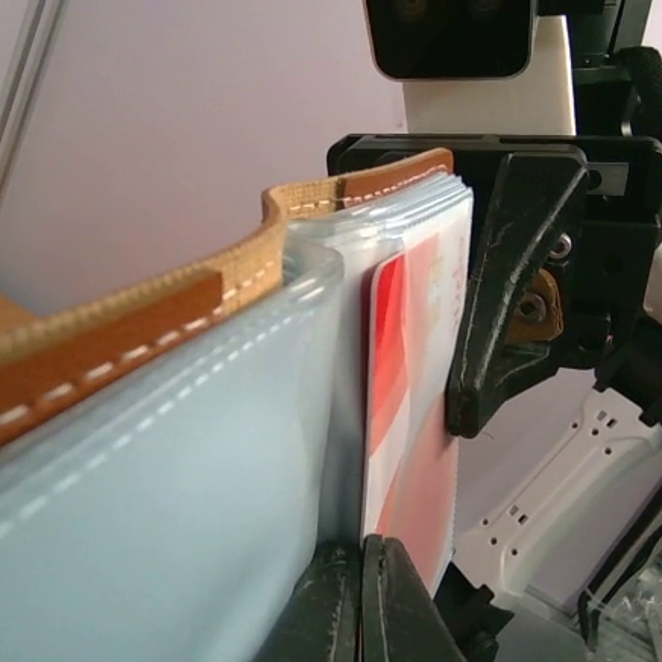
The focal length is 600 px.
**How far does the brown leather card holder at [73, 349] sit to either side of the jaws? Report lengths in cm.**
The TCP must translate sideways to align with the brown leather card holder at [73, 349], by 2.4 cm left.

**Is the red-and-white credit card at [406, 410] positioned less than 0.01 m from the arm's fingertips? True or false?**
False.

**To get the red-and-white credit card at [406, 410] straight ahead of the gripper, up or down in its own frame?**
For pointing at the red-and-white credit card at [406, 410], the required vertical shift in the tool frame is up.

